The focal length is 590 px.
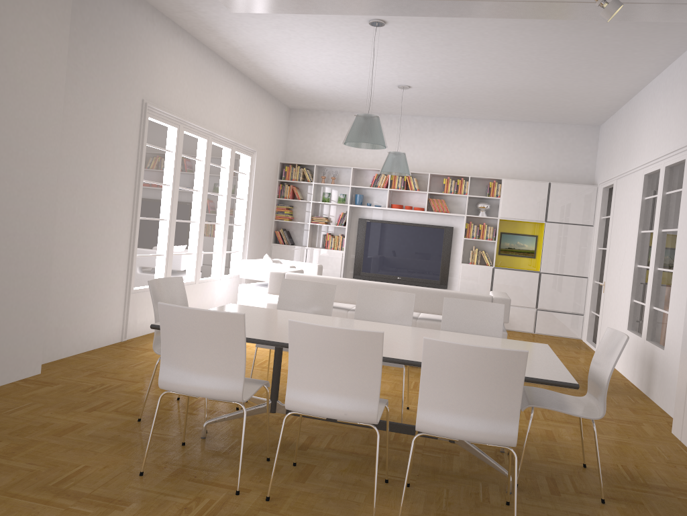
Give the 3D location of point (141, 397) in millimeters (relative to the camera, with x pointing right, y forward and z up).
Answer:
(-1503, 4434, -1131)

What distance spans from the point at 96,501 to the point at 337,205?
8171mm

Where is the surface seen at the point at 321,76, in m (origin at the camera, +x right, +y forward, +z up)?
(-0.32, 8.37, 2.38)

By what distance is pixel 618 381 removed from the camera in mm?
6653

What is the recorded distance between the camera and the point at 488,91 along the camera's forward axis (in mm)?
8279

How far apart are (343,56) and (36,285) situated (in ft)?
14.6

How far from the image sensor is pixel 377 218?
10.5 meters

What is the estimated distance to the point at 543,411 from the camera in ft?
16.8

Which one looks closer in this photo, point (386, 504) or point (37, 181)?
point (386, 504)

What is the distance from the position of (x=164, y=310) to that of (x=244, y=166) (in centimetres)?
635

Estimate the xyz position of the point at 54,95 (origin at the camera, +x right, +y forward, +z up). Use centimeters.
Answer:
(-225, 462, 117)

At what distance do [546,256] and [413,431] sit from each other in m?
6.60

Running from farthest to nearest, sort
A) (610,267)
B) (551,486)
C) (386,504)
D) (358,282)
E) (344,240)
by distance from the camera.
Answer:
(344,240) → (610,267) → (358,282) → (551,486) → (386,504)

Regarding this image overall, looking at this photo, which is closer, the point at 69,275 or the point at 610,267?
the point at 69,275

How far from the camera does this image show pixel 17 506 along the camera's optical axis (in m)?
2.69

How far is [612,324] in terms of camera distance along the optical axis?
7.76 metres

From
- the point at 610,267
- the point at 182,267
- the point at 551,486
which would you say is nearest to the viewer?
the point at 551,486

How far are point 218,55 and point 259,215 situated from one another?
114 inches

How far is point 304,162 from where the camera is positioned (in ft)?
35.7

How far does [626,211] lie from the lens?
7.64 m

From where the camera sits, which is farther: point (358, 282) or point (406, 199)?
point (406, 199)

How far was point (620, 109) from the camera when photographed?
855 centimetres

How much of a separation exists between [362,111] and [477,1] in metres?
5.84
